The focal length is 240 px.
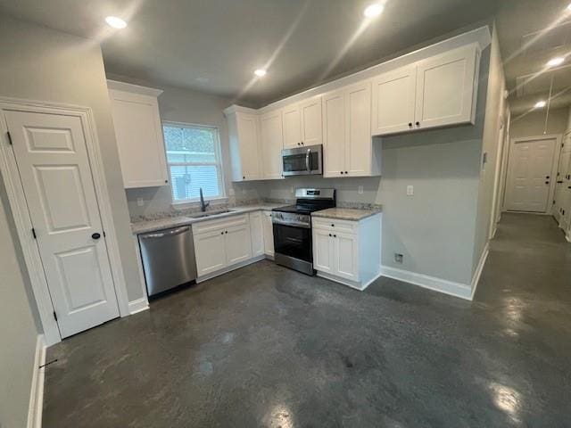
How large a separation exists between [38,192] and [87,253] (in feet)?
2.27

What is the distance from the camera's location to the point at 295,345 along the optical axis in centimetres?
214

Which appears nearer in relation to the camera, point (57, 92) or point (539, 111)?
point (57, 92)

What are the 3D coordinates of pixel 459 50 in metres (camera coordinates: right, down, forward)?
(1.60, -1.51, 2.21)

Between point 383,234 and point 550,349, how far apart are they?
1.80 metres

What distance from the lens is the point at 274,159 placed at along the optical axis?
164 inches

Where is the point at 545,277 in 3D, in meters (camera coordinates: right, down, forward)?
(3.39, 0.83, 3.12)

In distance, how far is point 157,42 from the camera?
246 centimetres

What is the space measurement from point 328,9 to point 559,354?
339 centimetres

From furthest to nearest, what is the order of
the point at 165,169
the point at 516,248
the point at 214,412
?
the point at 516,248
the point at 165,169
the point at 214,412

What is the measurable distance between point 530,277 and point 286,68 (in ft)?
13.9

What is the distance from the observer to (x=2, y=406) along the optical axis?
1.22 metres

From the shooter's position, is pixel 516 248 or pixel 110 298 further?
pixel 516 248

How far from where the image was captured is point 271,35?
2414mm

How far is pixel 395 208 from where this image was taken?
316cm

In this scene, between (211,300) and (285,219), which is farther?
(285,219)

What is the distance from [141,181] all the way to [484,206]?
4422 mm

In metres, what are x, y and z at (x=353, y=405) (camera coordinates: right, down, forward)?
(0.45, 1.25, 1.57)

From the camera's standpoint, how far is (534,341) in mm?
2041

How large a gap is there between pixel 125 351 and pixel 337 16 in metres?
3.59

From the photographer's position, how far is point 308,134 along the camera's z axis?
3561mm

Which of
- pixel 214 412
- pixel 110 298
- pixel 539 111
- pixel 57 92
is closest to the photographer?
pixel 214 412

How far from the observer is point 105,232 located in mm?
2500
